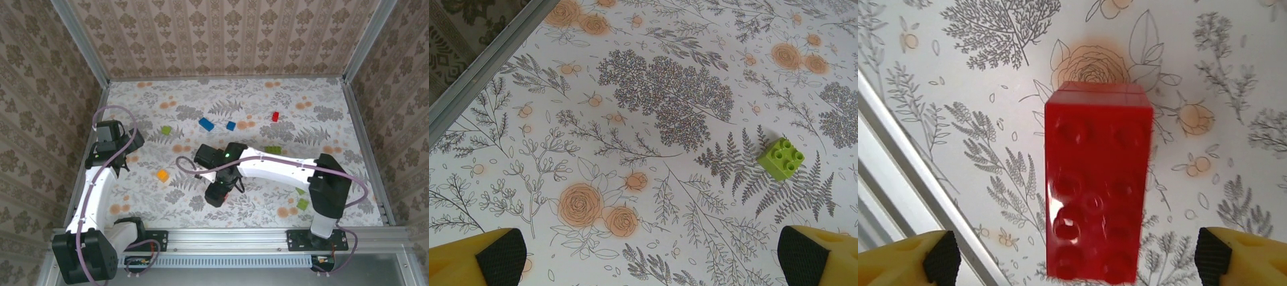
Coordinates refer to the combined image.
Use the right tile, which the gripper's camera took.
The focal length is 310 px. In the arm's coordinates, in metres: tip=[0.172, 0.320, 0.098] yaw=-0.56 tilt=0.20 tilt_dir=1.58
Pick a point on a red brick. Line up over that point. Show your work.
Red brick: pixel (1097, 181)
Where the gripper would land: (1080, 229)
Offset right in the image ≈ 0.005 m
Offset up in the image ≈ 0.018 m
Image right, in the arm's axes = (cos(yaw), sin(yaw)) = (cos(-0.56), sin(-0.56)) = (0.847, -0.531)
Image up, in the arm's axes = (-sin(yaw), cos(yaw)) = (0.531, 0.847)
Move = offset right * image right + offset up * image up = 0.005 * (0.847, -0.531) + 0.018 * (0.531, 0.847) = (0.014, 0.013) m
Goal = tip + move = (0.172, 0.320) + (0.014, 0.013) = (0.186, 0.333) m
Length of the move = sqrt(0.014^2 + 0.013^2) = 0.019 m
Lined up to begin with (within 0.02 m)? 0.019 < 0.02, so yes
